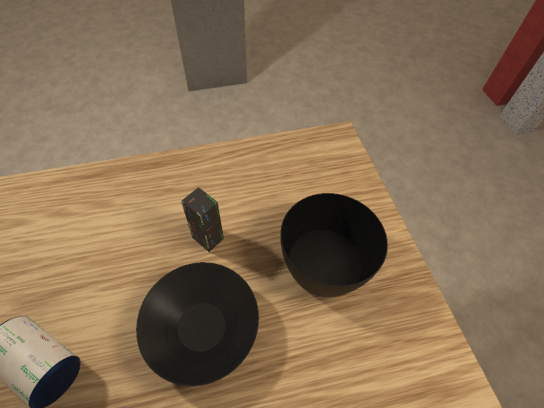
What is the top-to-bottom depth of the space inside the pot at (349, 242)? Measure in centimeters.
approximately 8.7cm

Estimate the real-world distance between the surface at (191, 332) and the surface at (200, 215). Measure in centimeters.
approximately 17.8cm

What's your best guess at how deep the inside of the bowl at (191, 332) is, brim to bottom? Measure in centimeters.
approximately 4.0cm

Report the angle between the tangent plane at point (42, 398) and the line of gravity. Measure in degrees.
approximately 0 degrees

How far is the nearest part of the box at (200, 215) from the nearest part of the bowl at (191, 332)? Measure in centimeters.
approximately 3.9cm

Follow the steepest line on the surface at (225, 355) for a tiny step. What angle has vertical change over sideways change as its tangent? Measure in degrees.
approximately 39 degrees

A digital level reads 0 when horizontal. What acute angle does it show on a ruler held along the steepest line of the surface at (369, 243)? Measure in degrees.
approximately 77 degrees

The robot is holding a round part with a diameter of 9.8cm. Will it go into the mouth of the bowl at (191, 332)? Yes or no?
yes

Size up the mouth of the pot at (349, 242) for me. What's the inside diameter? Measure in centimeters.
approximately 15.7cm

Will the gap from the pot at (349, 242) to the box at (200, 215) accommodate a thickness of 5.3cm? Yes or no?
yes

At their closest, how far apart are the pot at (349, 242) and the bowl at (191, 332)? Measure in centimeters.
approximately 6.5cm

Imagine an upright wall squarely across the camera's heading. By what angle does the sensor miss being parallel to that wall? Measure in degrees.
approximately 56 degrees

